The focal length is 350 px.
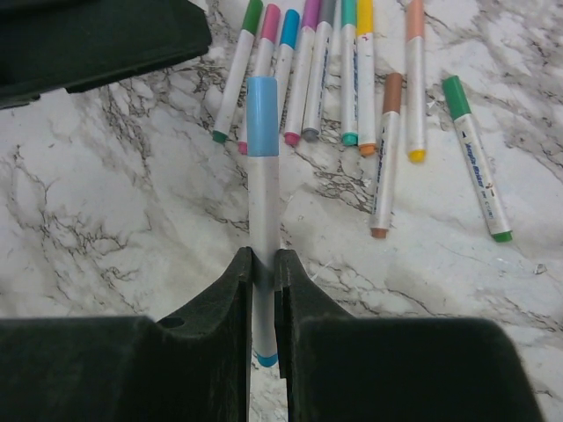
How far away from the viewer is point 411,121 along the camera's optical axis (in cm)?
25.7

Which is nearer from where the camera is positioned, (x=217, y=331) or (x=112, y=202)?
(x=217, y=331)

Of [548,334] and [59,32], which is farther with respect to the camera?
[548,334]

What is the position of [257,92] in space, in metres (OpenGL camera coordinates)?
(-0.010, 0.045, -0.129)

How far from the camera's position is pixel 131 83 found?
0.990ft

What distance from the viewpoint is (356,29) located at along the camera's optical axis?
26.7 centimetres

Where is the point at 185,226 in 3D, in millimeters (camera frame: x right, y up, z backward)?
(-80, -11, -281)

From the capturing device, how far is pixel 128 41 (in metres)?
0.119

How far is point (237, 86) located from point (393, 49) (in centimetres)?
12.5

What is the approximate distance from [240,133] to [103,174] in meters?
0.128

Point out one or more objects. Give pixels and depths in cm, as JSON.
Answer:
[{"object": "white pen", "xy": [262, 212], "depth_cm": 13.6}]

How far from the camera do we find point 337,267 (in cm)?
25.8

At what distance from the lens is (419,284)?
0.247 metres

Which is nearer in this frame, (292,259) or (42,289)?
(292,259)

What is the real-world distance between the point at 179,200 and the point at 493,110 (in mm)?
249

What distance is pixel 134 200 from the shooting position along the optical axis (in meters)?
0.291

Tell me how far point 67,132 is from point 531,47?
0.383m

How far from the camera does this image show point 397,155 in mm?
256
